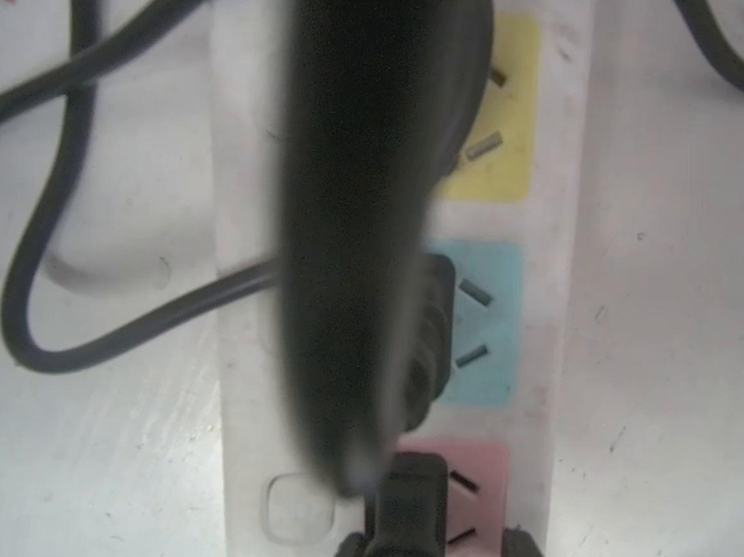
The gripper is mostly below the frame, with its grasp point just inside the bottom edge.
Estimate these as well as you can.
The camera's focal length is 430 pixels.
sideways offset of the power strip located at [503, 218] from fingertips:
right by 1.7cm
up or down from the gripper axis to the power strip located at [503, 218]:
up
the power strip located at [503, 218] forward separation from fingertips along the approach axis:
3.1cm
